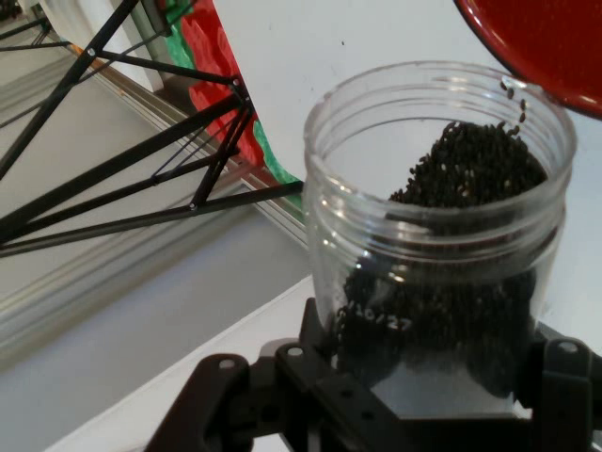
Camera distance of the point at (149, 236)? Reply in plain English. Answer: The point at (149, 236) is at a depth of 0.988 metres.
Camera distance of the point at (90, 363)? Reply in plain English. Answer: The point at (90, 363) is at a depth of 0.848 metres.
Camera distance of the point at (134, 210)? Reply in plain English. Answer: The point at (134, 210) is at a depth of 1.122 metres.
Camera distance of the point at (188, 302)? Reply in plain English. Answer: The point at (188, 302) is at a depth of 0.898 metres.
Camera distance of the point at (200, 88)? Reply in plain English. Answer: The point at (200, 88) is at a depth of 1.070 metres.
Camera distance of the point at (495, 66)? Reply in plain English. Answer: The point at (495, 66) is at a depth of 0.316 metres.
